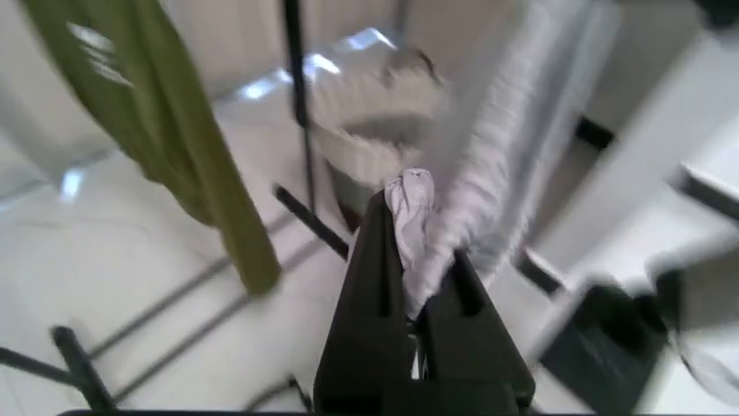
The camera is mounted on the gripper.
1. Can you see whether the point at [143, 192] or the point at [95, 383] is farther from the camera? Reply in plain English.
The point at [143, 192], it's more distant.
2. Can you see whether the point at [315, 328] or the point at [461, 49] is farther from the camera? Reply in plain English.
The point at [461, 49], it's more distant.
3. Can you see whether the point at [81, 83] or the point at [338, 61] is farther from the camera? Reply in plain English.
The point at [338, 61], it's more distant.
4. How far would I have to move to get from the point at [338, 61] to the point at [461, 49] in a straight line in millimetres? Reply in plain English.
Best guess: 598 millimeters.
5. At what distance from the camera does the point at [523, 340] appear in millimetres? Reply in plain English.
1054 millimeters or so.
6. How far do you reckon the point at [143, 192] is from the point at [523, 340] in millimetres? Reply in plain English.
approx 1304 millimeters
